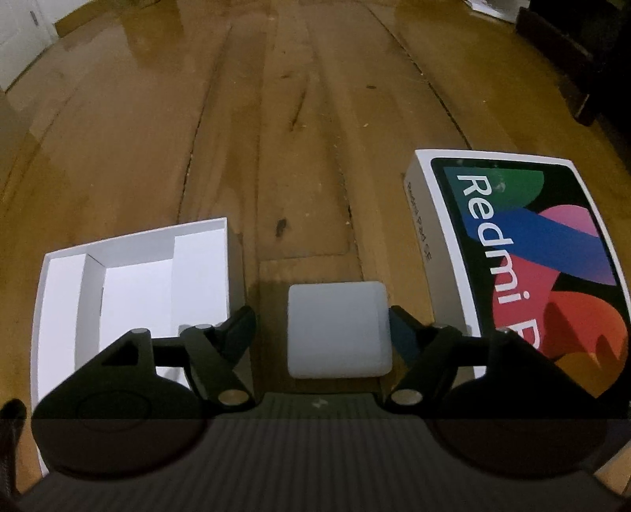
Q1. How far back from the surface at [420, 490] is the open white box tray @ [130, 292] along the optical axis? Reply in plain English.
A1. The depth gap between the surface at [420, 490] and the farther open white box tray @ [130, 292] is 14.2 centimeters.

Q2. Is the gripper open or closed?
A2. The gripper is open, with its two fingers apart.

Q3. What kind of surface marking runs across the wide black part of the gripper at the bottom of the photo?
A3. It has a pattern of fine parallel ridges.

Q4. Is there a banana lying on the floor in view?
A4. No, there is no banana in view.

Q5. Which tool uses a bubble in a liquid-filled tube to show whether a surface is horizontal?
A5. A spirit level uses a bubble to show whether a surface is horizontal.

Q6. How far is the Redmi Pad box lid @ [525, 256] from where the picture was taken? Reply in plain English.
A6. The estimated depth of the Redmi Pad box lid @ [525, 256] from the camera is 14.7 centimeters.

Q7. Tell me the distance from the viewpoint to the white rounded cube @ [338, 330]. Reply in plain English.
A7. The estimated depth of the white rounded cube @ [338, 330] from the camera is 14.2 centimeters.

